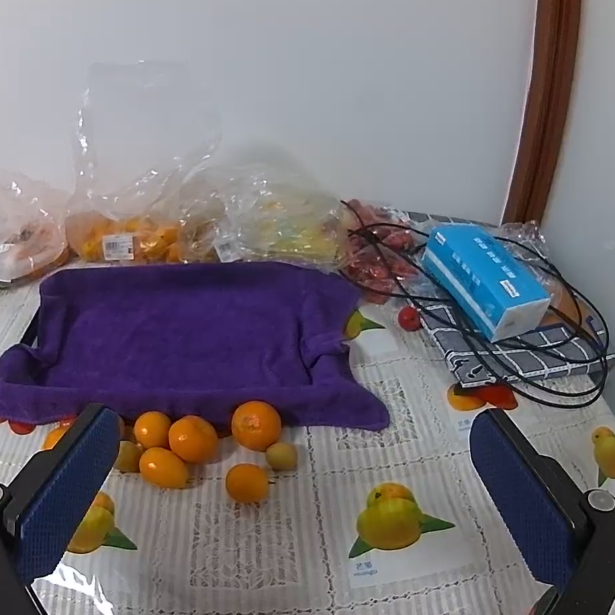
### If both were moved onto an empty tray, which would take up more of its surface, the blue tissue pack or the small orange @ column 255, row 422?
the blue tissue pack

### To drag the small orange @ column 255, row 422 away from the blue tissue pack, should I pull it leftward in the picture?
yes

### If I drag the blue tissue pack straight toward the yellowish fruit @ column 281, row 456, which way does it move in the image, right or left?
left

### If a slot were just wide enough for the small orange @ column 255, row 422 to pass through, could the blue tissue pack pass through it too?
no

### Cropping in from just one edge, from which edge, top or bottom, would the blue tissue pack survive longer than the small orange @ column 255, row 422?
bottom

